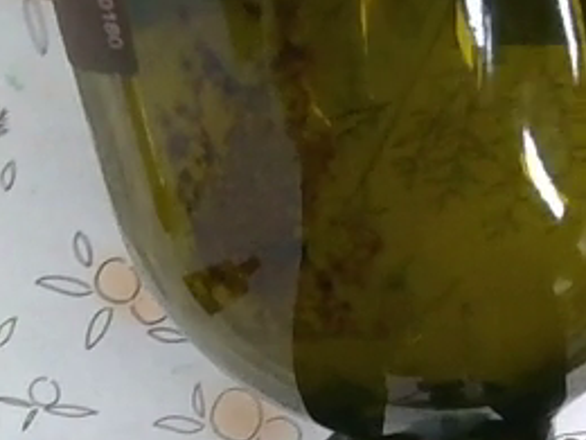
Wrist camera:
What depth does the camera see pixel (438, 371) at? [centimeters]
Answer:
9.4cm
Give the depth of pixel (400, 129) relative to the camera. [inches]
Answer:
3.3in
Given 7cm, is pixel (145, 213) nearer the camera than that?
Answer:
No
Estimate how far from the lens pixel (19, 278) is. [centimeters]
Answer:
19.3cm
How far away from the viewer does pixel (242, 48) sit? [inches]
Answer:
3.4in
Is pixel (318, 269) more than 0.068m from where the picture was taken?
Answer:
Yes
